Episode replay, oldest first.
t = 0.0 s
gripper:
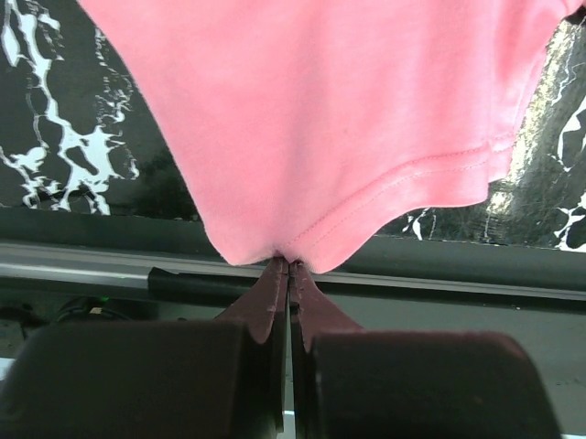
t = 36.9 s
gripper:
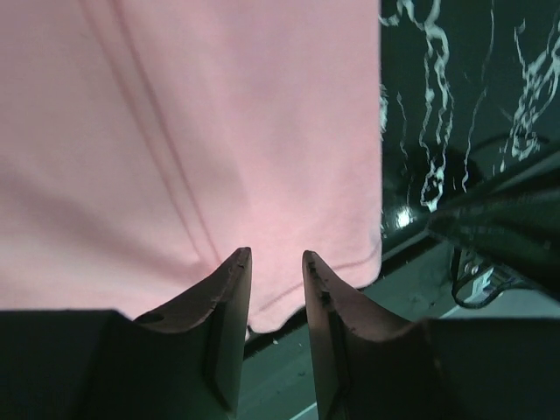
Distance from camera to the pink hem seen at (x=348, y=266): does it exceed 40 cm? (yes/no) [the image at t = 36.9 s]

no

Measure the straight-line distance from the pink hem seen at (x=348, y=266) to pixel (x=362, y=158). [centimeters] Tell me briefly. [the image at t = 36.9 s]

The straight-line distance between the pink hem seen at (x=348, y=266) and pixel (x=362, y=158) is 8.0 cm.

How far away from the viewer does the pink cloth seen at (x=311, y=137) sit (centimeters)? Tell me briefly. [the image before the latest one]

Along the camera's viewing axis, the pink cloth seen at (x=311, y=137) is 15.5 cm out.

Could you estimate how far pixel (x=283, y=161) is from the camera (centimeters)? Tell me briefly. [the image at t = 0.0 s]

The estimated depth of pixel (x=283, y=161) from the camera is 16.0 cm.

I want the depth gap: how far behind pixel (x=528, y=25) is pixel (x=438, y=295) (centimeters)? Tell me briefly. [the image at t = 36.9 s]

Pixel (x=438, y=295) is farther from the camera than pixel (x=528, y=25) by 12.0 cm.

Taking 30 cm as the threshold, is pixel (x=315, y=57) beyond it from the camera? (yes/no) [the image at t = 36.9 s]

no

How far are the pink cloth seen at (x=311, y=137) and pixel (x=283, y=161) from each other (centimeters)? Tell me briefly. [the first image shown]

Measured point to point, the pink cloth seen at (x=311, y=137) and pixel (x=283, y=161) are 1.7 cm apart.

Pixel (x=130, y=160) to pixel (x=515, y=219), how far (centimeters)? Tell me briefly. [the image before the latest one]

The real-world distance between pixel (x=130, y=160) and pixel (x=515, y=219) is approximately 20.0 cm.

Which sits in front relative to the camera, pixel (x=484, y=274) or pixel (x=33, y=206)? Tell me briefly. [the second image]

Between pixel (x=484, y=274) and pixel (x=33, y=206), the one closer to the camera is pixel (x=33, y=206).

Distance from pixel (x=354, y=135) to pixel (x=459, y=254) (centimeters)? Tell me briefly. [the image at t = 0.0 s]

The distance of pixel (x=459, y=254) from pixel (x=354, y=135) is about 10.6 cm.

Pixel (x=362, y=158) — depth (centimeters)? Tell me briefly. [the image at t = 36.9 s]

In camera coordinates, pixel (x=362, y=158) has a depth of 21.4 cm.

